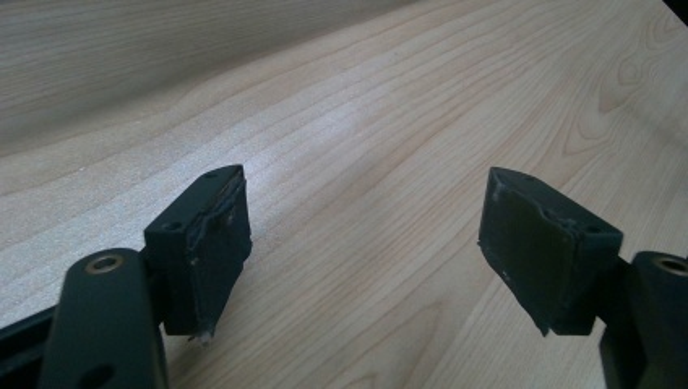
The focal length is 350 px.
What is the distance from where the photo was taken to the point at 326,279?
0.128 m

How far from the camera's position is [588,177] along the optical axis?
8.44 inches

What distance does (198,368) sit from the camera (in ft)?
0.336

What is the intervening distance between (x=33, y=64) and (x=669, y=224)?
0.343 m

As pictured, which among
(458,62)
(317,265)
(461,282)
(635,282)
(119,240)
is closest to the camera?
(635,282)

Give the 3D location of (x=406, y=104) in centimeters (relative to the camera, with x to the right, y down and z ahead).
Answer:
(3.3, -4.6, 18.0)

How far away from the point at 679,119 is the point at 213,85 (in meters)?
0.374

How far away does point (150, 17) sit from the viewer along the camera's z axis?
143 millimetres

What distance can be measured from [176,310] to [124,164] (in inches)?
2.71

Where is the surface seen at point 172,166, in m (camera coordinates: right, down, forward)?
(-0.060, -0.010, 0.123)

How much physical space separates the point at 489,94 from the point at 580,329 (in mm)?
165

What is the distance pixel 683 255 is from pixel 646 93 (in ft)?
0.497

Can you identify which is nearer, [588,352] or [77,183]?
[77,183]

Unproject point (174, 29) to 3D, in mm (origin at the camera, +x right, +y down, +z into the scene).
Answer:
(-70, -68, 145)

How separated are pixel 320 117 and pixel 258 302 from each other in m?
0.082

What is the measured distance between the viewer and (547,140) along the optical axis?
0.214m

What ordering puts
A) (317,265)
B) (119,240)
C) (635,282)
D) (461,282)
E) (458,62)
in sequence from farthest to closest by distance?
1. (458,62)
2. (461,282)
3. (317,265)
4. (119,240)
5. (635,282)

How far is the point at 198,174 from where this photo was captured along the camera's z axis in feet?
0.411

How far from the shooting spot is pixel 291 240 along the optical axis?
0.421 ft

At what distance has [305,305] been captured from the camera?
0.121m

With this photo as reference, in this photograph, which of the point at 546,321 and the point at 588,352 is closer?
the point at 546,321

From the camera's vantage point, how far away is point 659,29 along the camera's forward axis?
37.2 cm

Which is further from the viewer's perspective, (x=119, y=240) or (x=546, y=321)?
(x=119, y=240)
